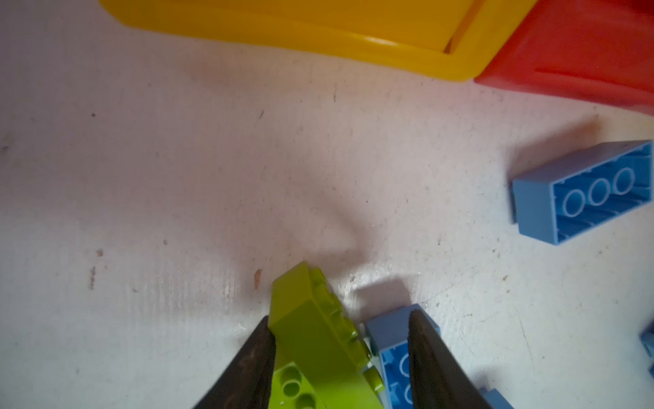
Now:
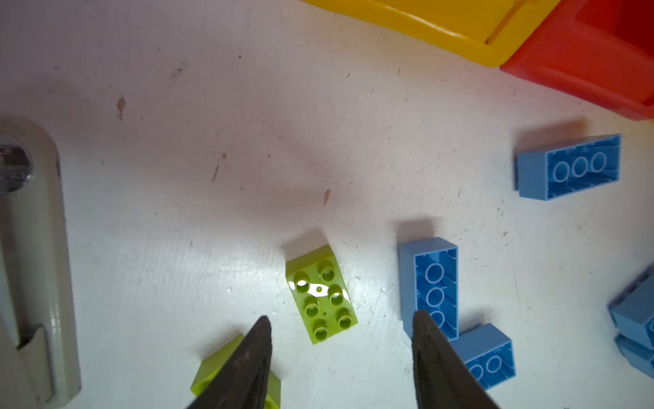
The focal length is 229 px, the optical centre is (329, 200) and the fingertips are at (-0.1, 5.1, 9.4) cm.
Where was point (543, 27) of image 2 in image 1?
[532, 15]
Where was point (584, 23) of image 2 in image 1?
[600, 2]
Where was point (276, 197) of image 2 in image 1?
[186, 292]
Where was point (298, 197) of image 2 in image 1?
[218, 287]
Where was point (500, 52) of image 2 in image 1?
[470, 62]
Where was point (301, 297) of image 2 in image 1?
out of view
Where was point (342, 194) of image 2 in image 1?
[278, 271]
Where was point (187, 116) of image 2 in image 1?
[31, 210]
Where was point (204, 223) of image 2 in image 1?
[90, 344]
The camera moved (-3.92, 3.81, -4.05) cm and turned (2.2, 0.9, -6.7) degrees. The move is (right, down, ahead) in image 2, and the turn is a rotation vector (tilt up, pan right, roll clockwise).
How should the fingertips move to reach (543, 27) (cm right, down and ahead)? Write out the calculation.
In image 1: (532, 15)
Lens distortion: small, but non-square pixels can throw off triangulation
Estimated depth ≈ 11.3 cm
Right of the camera ≈ 10.6 cm
Down from the camera ≈ -8.0 cm
Offset = (right, down, depth) - fingertips = (10.6, -8.0, 11.3) - (-0.1, 5.1, 9.4) = (10.7, -13.1, 1.9) cm
Between the fingers? no
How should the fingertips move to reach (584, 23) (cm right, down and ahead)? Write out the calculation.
In image 1: (600, 2)
Lens distortion: small, but non-square pixels can throw off triangulation
Estimated depth ≈ 11.5 cm
Right of the camera ≈ 12.8 cm
Down from the camera ≈ -8.3 cm
Offset = (right, down, depth) - fingertips = (12.8, -8.3, 11.5) - (-0.1, 5.1, 9.4) = (12.9, -13.4, 2.1) cm
Between the fingers? no
